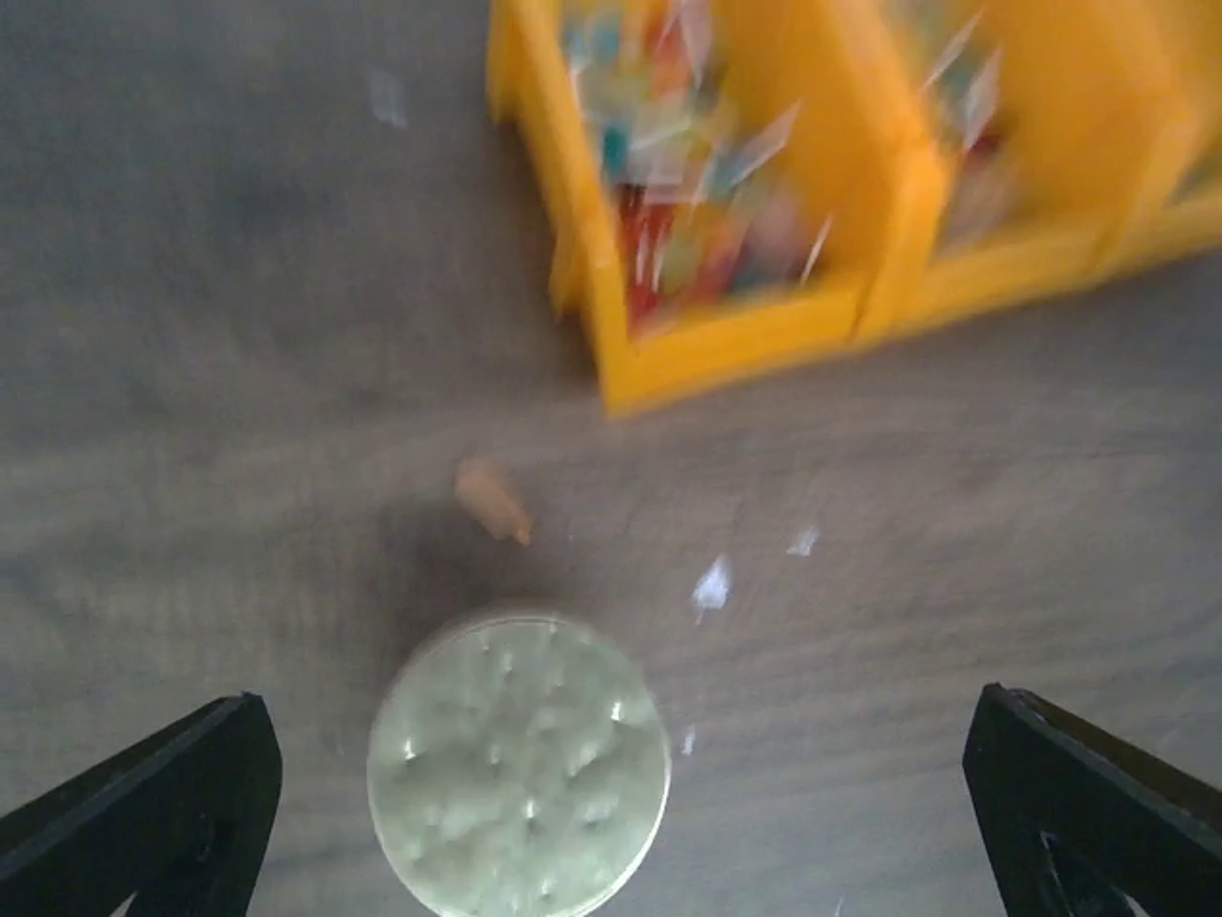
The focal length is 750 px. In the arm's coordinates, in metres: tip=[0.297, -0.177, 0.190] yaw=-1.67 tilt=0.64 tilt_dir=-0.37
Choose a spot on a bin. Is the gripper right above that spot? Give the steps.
Bin: at (791, 52)
Where the gripper would land: (542, 664)
Offset right in the picture ≈ 0.096 m
Offset up in the picture ≈ 0.226 m
Picture right, in the arm's axes = (cos(yaw), sin(yaw)) = (cos(-1.67), sin(-1.67)) = (-0.099, -0.995)
Picture up, in the arm's axes = (-sin(yaw), cos(yaw)) = (0.995, -0.099)
Move = offset right × picture right + offset up × picture up = 0.096 × (-0.099, -0.995) + 0.226 × (0.995, -0.099) = (0.215, -0.118) m
New position = tip + move = (0.297, -0.177) + (0.215, -0.118) = (0.512, -0.295) m
Distance to move = √(0.215² + (-0.118)²) = 0.245 m
Lined up (within 0.02 m)? 0.245 ≥ 0.02, so no
